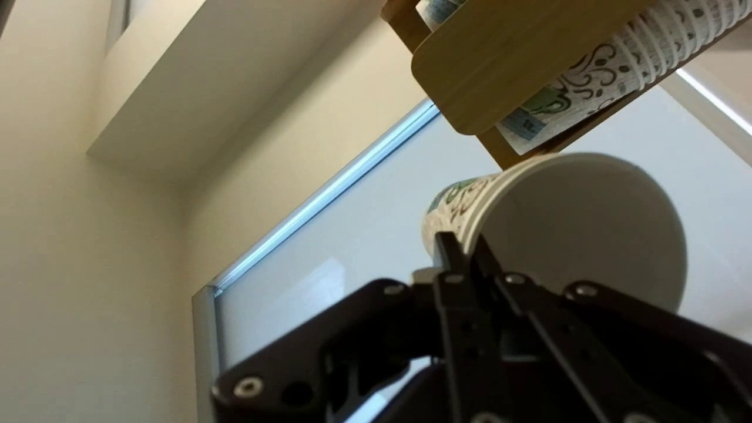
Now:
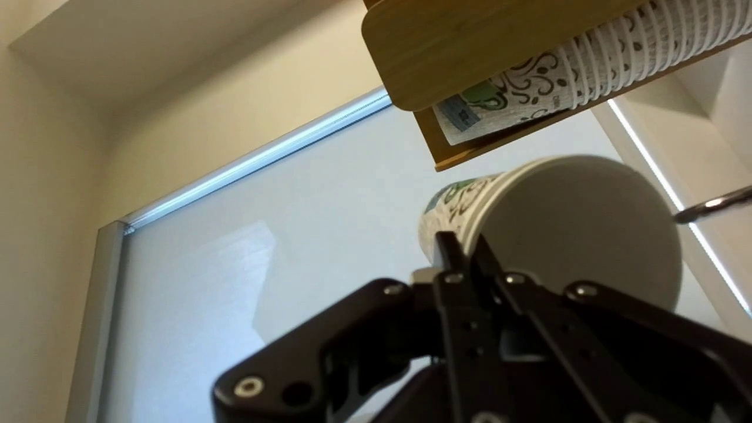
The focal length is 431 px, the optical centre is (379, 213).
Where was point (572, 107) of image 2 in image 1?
[639, 88]
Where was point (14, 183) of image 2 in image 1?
[115, 271]
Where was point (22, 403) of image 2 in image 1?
out of view
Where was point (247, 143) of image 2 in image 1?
[305, 187]
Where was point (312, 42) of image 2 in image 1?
[343, 77]
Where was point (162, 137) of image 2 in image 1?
[228, 200]
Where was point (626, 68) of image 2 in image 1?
[690, 36]
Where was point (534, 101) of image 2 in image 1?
[599, 93]
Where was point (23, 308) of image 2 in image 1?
[145, 382]
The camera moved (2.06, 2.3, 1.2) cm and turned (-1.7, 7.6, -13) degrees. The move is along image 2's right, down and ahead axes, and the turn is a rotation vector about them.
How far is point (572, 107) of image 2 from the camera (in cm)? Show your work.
In image 1: (639, 88)
Lens distortion: small
Without the rotation = (639, 88) rotated by (1.7, -7.6, 13) degrees = (589, 135)
Shift in y = 135 - 107 = 28 px
Pixels from centre = 135 - 213 = -78 px
Depth = (focal length · move down - pixels from centre · move ahead) / shift = (431 · 2.3 - (-78) · 1.2) / 28 = (991.3 - (-93.6)) / 28 = 1084.9 / 28 = 38.7 cm
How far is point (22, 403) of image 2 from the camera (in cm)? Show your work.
In image 1: out of view, so can't triangulate
Depth ≈ 118.4 cm
